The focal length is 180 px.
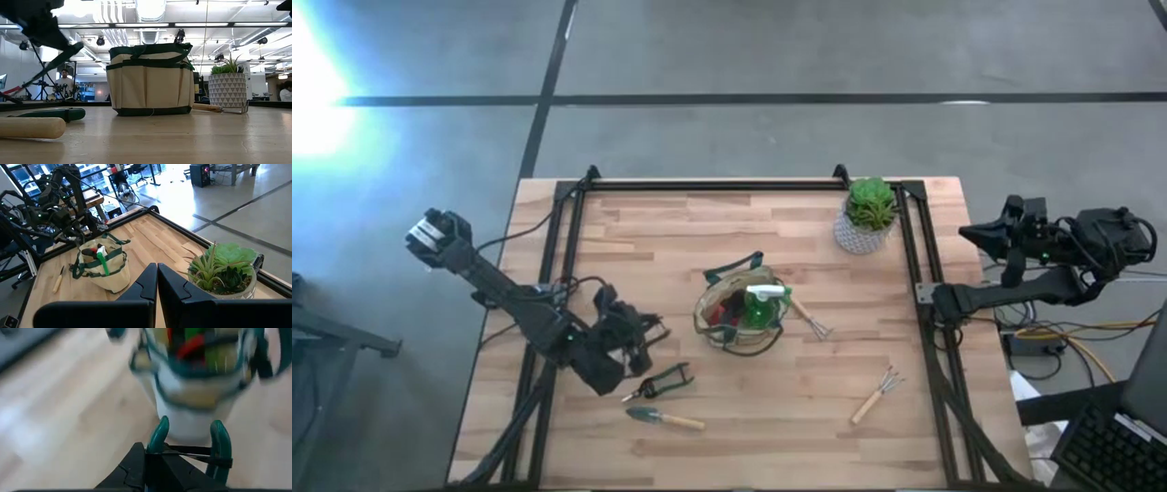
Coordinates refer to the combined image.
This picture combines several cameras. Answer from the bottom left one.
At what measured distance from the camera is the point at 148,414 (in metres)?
0.29

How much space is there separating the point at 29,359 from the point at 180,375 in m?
0.39

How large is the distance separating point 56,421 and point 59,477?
0.317 feet

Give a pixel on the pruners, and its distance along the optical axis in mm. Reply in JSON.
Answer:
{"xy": [156, 438], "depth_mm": 102}

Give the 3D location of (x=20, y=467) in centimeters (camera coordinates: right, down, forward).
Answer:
(-17.7, 8.1, 24.3)

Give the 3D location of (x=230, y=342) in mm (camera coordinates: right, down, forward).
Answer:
(67, -54, 154)

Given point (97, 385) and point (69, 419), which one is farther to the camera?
point (97, 385)

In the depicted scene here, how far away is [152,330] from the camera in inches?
6.48

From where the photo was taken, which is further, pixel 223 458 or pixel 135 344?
pixel 135 344

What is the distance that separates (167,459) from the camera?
0.272ft

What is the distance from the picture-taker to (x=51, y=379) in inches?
14.07

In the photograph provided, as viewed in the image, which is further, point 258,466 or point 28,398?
point 28,398

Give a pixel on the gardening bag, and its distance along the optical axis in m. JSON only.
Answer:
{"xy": [200, 378], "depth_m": 0.156}

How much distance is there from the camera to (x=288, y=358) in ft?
0.70

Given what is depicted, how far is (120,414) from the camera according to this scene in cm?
29.8

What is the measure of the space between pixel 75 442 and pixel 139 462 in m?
0.22

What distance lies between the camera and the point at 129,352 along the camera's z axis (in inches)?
15.81

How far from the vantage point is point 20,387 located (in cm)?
34.6

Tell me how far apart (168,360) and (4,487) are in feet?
0.86
